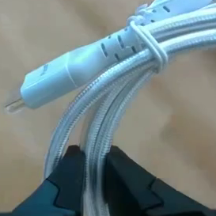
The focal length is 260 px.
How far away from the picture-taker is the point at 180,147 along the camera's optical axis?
0.576 feet

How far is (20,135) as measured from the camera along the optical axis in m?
0.17

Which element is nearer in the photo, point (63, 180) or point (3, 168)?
point (63, 180)

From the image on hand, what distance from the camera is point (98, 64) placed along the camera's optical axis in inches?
3.36

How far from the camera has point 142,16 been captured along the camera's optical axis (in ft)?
0.29

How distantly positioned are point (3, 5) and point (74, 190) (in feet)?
0.52

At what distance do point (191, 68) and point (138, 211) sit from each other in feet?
0.45

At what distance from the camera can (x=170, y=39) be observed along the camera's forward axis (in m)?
0.09

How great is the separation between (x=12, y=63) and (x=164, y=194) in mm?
141

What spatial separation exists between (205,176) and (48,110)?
0.11 metres

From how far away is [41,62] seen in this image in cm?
17.5

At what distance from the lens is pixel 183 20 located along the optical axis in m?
0.09

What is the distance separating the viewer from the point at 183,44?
0.09 metres

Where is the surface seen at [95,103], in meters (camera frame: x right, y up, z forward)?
(-0.005, 0.002, 0.092)

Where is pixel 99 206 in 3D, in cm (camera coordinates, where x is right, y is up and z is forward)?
(-0.3, -3.6, 9.2)

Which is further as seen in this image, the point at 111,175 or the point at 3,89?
the point at 3,89

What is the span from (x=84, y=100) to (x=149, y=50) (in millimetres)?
26

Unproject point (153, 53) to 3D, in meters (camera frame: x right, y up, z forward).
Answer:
(0.014, 0.017, 0.083)

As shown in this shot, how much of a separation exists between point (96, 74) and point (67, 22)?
109 millimetres

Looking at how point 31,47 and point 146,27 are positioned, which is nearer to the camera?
point 146,27

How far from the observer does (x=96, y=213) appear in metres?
0.09
